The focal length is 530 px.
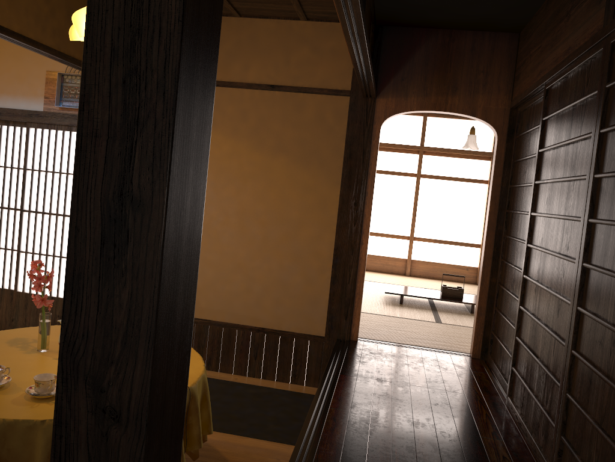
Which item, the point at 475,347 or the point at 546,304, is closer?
the point at 546,304

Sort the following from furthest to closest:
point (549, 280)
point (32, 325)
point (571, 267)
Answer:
point (32, 325) > point (549, 280) > point (571, 267)

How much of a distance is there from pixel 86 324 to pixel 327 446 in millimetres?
2256

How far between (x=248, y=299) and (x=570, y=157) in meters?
2.81

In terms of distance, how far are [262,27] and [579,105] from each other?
8.94 ft

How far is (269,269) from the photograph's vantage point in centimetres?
452

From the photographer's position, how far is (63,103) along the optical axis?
187 inches

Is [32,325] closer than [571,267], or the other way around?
[571,267]

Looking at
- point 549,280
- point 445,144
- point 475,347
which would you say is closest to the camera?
point 549,280

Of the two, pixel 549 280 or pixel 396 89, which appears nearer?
pixel 549 280

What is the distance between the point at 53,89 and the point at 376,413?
12.8 ft

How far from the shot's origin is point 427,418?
3.00 m

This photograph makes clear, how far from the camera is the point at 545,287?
110 inches

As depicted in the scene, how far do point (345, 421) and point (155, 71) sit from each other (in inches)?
104

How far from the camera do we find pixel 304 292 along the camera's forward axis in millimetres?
4481

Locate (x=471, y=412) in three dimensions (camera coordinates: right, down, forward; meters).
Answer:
(0.97, 1.16, 3.14)

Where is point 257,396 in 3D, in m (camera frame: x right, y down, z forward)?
(-0.39, 1.41, 4.17)

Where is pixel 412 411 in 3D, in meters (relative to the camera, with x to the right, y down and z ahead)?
(0.61, 1.13, 3.08)

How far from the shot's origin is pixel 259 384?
4.44 m

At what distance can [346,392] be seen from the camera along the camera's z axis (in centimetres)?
326

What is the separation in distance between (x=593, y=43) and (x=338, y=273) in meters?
2.58

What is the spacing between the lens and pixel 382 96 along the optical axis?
4328mm

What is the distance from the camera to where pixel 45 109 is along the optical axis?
479 cm
